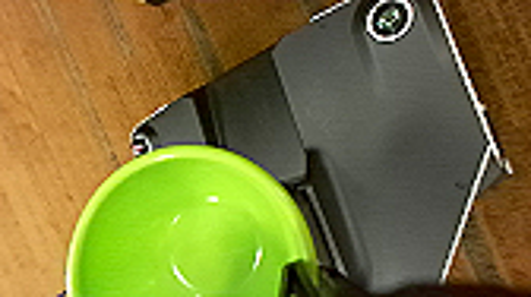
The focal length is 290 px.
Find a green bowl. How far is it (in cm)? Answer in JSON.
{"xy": [191, 225], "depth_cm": 16.7}
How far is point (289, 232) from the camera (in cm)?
13.5
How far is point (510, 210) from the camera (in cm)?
59.5
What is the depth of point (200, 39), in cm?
84.2
